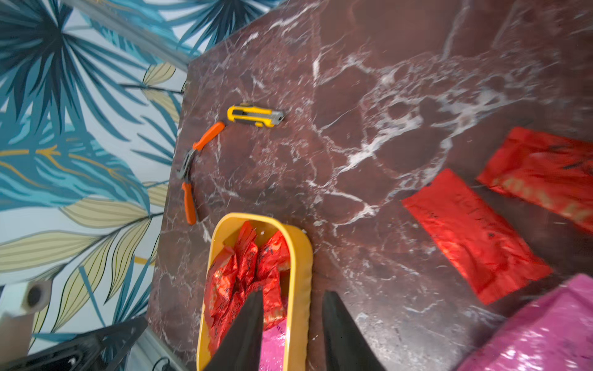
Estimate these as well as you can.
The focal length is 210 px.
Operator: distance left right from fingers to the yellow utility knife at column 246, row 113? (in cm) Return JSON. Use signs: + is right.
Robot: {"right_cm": -9.3}
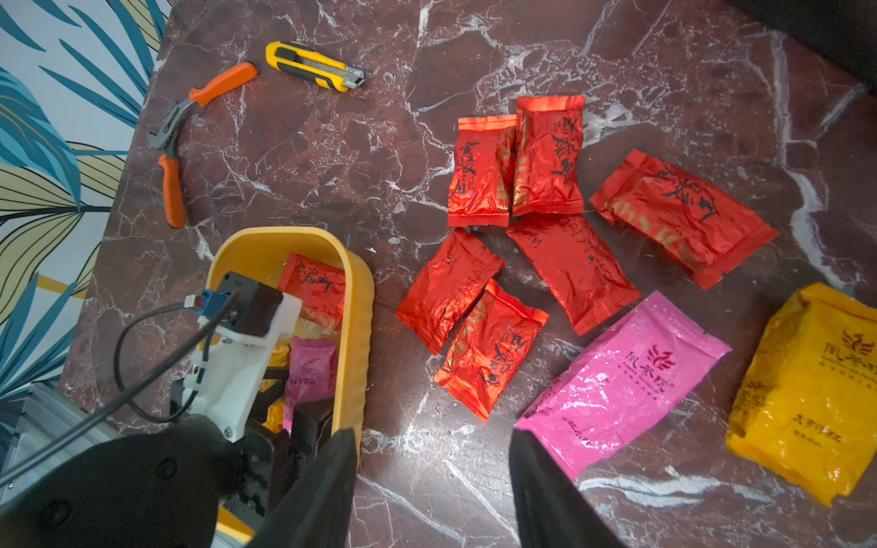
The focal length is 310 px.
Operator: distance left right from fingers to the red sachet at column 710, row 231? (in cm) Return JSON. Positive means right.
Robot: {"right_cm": 19.1}
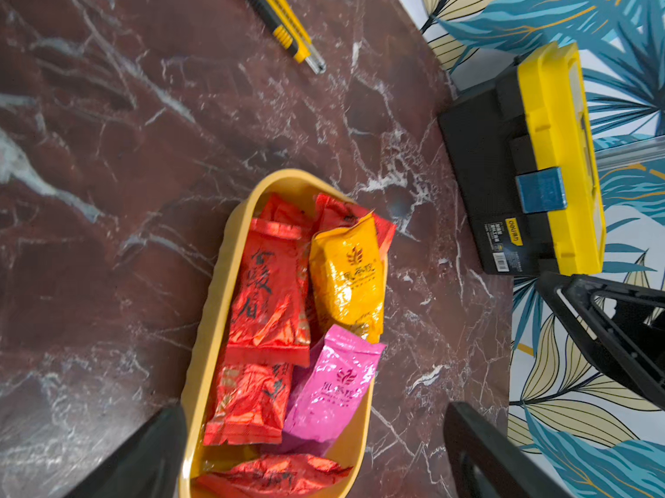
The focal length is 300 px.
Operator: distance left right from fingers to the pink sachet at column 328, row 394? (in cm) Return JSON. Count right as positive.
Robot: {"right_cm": 1.1}
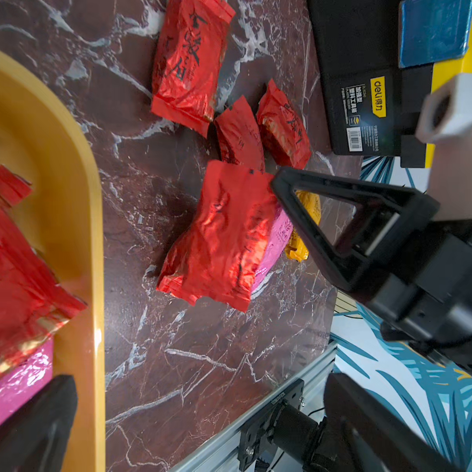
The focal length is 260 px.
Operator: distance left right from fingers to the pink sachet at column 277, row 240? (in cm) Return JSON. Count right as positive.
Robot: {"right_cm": 9.0}
